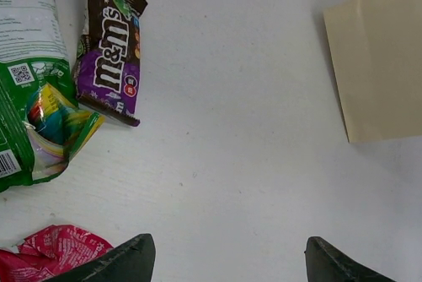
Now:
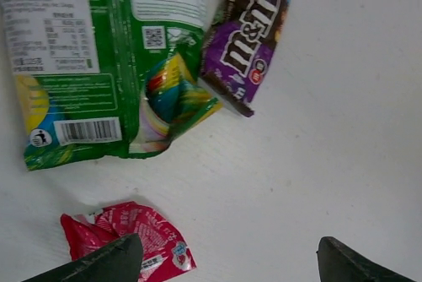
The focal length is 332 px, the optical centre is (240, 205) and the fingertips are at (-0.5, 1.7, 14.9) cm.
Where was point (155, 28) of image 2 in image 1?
[19, 66]
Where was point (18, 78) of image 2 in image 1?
out of view
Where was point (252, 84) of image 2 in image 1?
[128, 97]
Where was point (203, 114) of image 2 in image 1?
[89, 130]
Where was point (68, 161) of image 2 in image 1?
out of view
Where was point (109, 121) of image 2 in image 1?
[3, 155]
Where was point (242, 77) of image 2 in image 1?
[117, 93]
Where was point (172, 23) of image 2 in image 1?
[33, 59]
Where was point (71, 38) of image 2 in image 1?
out of view
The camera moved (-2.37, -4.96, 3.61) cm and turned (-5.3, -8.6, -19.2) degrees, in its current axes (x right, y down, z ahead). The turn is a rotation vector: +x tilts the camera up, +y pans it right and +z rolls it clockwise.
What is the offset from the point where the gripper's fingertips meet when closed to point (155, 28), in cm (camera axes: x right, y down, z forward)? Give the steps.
Same point in image 1: (19, 66)
Lens distortion: small
Corrected for the turn = (19, 66) rotated by (5.3, 8.6, 19.2) degrees = (134, -16)
Shift in y = -16 - 28 = -44 px
Pixels from centre = -16 - 205 = -221 px
Depth = (focal length * move down - pixels from centre * move ahead) / shift = (332 * (-4.96) - (-221) * 3.61) / (-44) = (-1646.72 - (-797.81)) / (-44) = -848.91 / (-44) = 19.3 cm
Right of the camera ~ -5.0 cm
Down from the camera ~ -10.4 cm
From the fingertips = (right, down, depth) - fingertips = (-5.0, -10.4, 19.3) - (-0.5, 1.7, 14.9) = (-4.5, -12.1, 4.4) cm
Between the fingers? no
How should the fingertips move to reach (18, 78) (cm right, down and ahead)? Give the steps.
Same point in image 1: out of view, so can't triangulate
Estimated depth ~ 18.2 cm
Right of the camera ~ -12.4 cm
Down from the camera ~ -7.1 cm
From the fingertips = (right, down, depth) - fingertips = (-12.4, -7.1, 18.2) - (-0.5, 1.7, 14.9) = (-11.9, -8.8, 3.3) cm
Between the fingers? no
